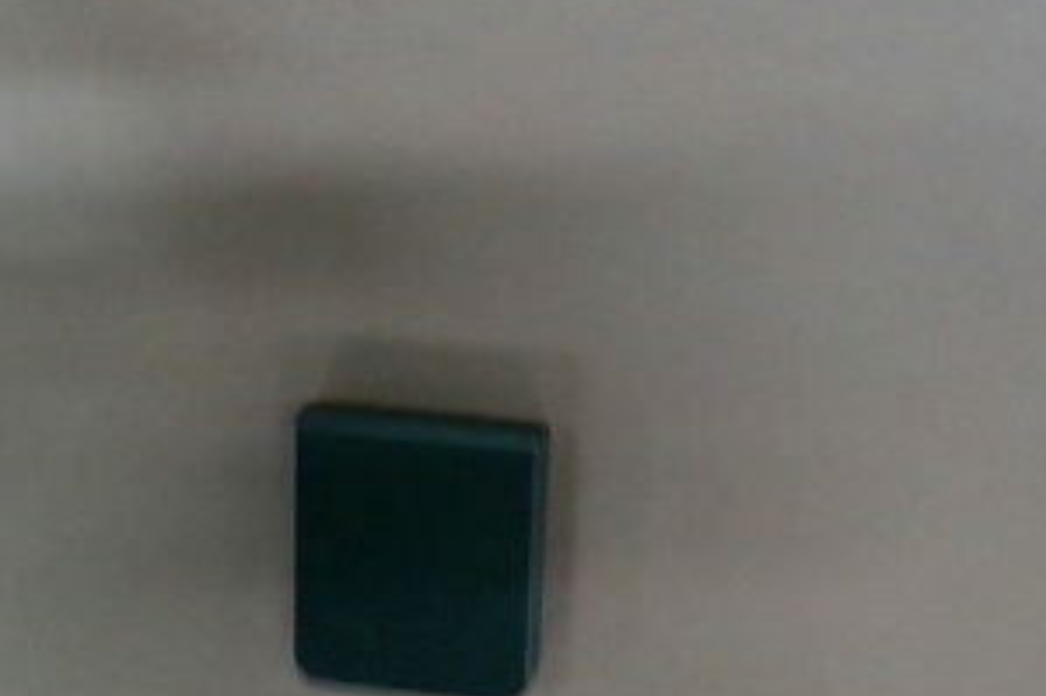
The width of the phone at (421, 550) is 3 inches.
The phone at (421, 550) lies at roughly 15 inches from the camera.
